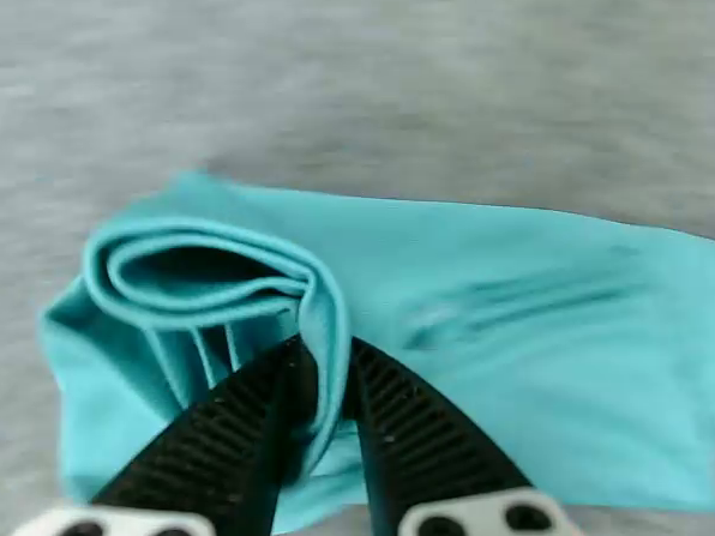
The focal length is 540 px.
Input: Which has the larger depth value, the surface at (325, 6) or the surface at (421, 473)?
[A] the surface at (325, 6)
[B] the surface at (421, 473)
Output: [A]
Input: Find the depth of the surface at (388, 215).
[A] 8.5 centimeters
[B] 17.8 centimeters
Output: [B]
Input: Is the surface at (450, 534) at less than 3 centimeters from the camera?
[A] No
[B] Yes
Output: [A]
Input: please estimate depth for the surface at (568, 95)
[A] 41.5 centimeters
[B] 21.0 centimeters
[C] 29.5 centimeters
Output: [B]
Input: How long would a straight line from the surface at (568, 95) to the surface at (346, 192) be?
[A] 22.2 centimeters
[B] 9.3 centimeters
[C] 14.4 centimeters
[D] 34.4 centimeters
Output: [B]
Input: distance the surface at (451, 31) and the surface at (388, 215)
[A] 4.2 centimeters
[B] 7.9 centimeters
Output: [B]
